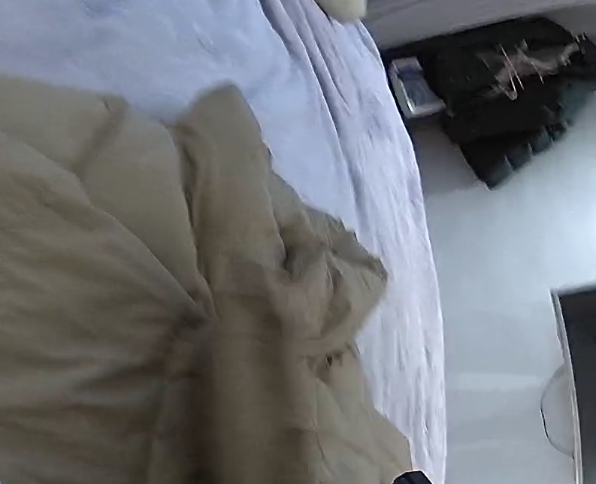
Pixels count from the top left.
The distance from the camera to point (564,464) is 117.4 cm.
The distance from the camera to point (159,166) is 21.0 cm.
The distance from the camera to point (379,331) is 59.5 cm.
The distance from the camera to point (519,116) is 155.9 cm.
